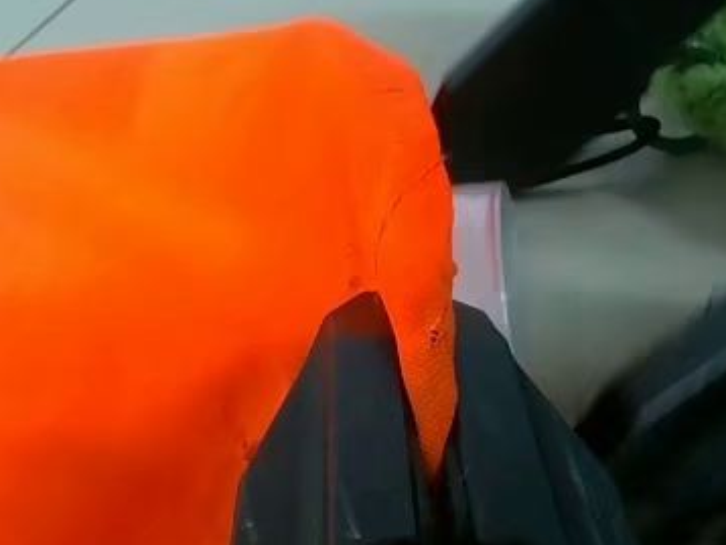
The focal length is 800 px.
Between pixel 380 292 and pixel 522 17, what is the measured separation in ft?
0.281

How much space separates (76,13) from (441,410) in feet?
0.786

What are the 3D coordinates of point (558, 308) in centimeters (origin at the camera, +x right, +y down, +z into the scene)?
(3.7, 0.7, 15.4)

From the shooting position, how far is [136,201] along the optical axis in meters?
0.140

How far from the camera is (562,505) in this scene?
6.3 centimetres

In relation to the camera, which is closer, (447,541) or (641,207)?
(447,541)

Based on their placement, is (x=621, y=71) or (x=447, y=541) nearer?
(x=447, y=541)

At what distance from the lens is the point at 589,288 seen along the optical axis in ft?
0.511

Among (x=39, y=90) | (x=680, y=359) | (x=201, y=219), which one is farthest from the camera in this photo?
(x=39, y=90)

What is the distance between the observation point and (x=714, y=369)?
7.9 centimetres

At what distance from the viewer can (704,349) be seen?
0.269 feet

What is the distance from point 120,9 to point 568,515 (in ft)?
0.797

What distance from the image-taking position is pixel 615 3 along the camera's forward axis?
0.141 metres

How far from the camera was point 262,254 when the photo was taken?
0.124 meters

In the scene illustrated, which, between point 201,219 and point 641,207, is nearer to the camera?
point 201,219

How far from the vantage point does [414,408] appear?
70mm

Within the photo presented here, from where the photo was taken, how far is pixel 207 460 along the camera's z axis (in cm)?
10.6

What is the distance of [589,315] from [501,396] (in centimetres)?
8.7

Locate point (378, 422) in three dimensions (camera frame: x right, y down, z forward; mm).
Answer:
(1, 13, 68)

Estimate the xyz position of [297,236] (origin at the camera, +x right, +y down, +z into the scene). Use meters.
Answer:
(-0.010, -0.006, 0.124)

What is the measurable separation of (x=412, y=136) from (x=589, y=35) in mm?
47

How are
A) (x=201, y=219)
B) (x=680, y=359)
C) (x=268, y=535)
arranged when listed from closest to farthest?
1. (x=268, y=535)
2. (x=680, y=359)
3. (x=201, y=219)
